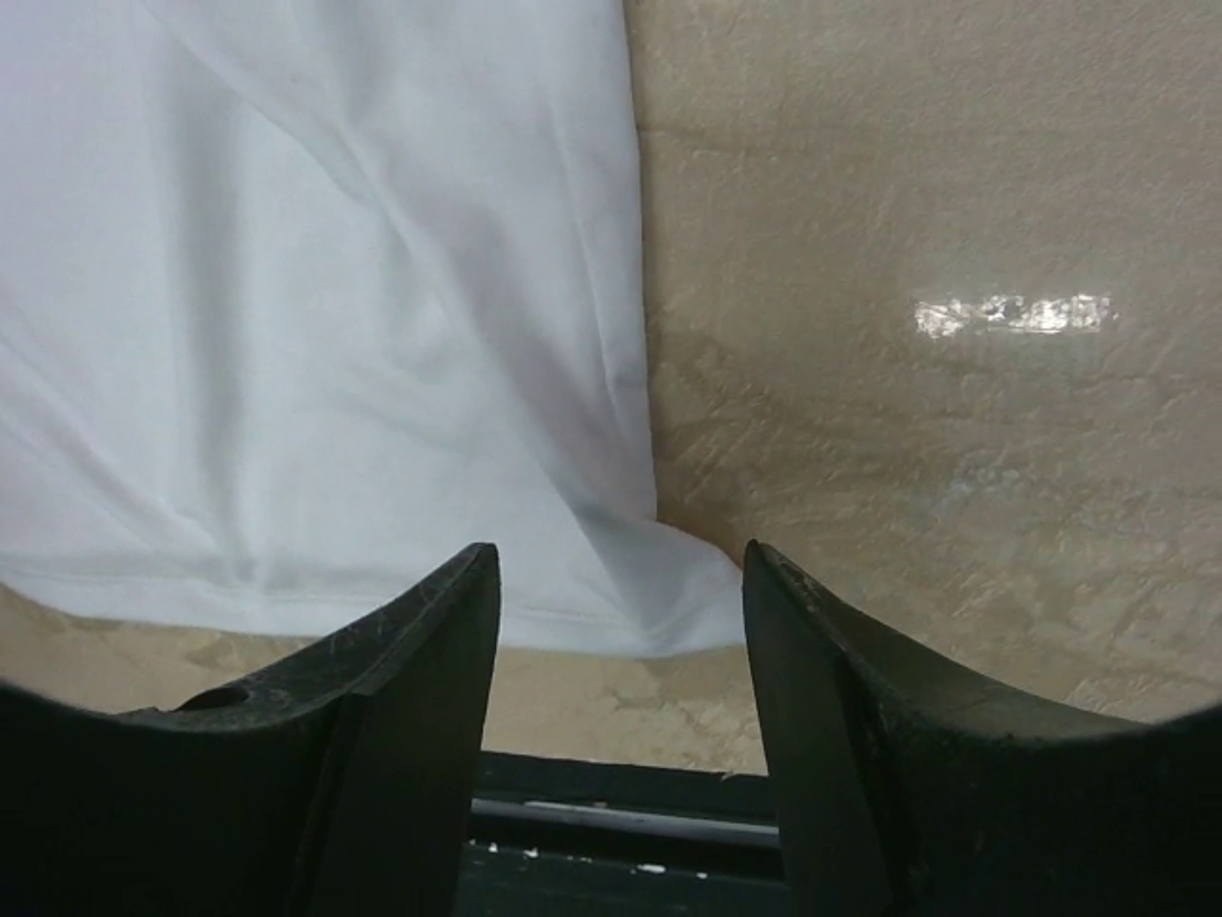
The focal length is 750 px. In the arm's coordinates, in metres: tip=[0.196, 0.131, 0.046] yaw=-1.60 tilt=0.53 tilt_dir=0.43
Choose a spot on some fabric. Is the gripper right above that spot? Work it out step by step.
Fabric: at (325, 329)
Spot straight below the gripper: (656, 491)
Error right in the image ~ -0.082 m
Error up in the image ~ 0.035 m
Image right, in the arm's axes = (cos(yaw), sin(yaw)) = (cos(-1.60), sin(-1.60)) = (-0.029, -1.000)
Image up, in the arm's axes = (-sin(yaw), cos(yaw)) = (1.000, -0.029)
Move = error right * image right + error up * image up = -0.082 * (-0.029, -1.000) + 0.035 * (1.000, -0.029) = (0.037, 0.081) m
Target = tip + move = (0.196, 0.131) + (0.037, 0.081) = (0.233, 0.212) m
Distance to move = sqrt(0.037**2 + 0.081**2) = 0.089 m
Lined up (within 0.02 m)? 0.089 >= 0.02, so no
